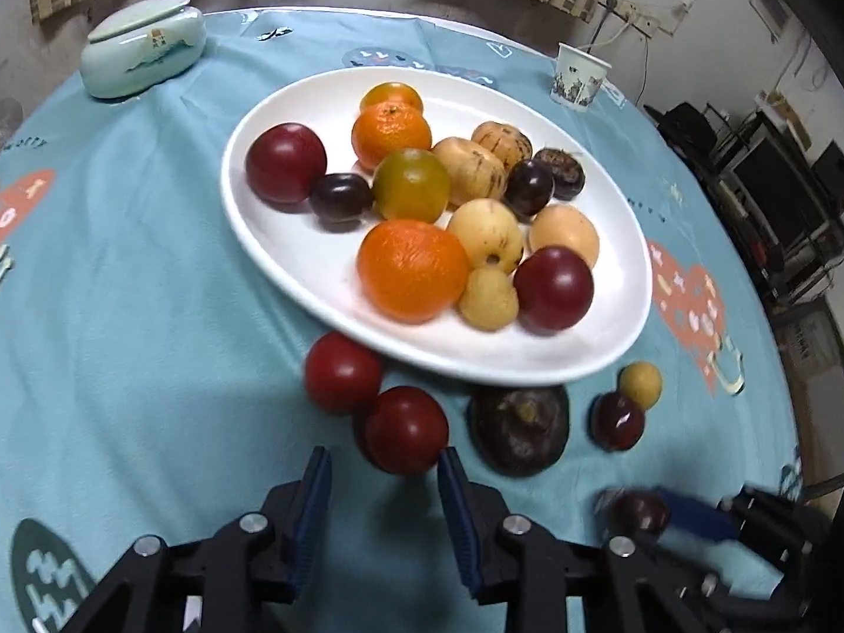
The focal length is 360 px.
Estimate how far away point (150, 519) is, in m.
0.11
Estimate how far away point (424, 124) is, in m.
0.17
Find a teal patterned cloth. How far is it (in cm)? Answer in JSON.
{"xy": [118, 395], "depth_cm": 12.2}
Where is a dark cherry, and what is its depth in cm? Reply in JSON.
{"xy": [617, 421], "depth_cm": 14.5}
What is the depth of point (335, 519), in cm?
12.5
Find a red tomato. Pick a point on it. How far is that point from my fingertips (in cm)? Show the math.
Where the fingertips would meet: at (380, 458), depth ≈ 13.1 cm
Red tomato: at (343, 374), depth ≈ 12.5 cm
Forward = object depth - fingertip depth = 12.5 - 13.1 = -0.6 cm
Right of the fingertips ≈ -1.3 cm
Down from the fingertips ≈ -3.1 cm
Straight-line distance = √(forward² + right² + down²) = √((-0.6)² + (-1.3)² + (-3.1)²) = 3.4 cm
